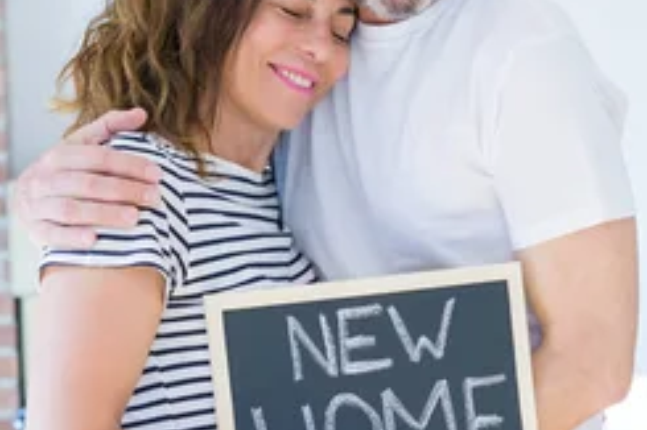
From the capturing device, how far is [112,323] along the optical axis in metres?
1.52

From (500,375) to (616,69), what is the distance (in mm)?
4281

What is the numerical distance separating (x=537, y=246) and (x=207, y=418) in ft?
1.02

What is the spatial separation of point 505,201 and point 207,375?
11.4 inches

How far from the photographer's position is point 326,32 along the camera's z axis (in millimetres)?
1713

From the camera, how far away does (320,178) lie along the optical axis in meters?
1.76

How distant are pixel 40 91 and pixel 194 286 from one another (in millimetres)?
3938

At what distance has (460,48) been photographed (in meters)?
1.68

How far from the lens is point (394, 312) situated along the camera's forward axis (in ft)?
5.30

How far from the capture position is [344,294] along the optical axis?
5.27 feet

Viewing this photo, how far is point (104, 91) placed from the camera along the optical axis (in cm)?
172

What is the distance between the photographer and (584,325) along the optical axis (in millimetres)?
1646

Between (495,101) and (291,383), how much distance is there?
11.5 inches

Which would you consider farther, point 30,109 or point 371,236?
point 30,109

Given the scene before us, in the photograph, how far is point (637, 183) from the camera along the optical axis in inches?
232

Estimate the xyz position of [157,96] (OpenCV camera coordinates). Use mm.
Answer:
(-142, -101, 1686)

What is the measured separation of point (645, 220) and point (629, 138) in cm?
25

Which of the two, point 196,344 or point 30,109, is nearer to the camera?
point 196,344

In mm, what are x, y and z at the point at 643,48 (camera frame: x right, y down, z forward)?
(949, -495, 5798)

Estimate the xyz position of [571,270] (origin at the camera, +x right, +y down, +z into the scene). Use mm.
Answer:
(208, 46, 1633)

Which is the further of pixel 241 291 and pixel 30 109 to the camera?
pixel 30 109
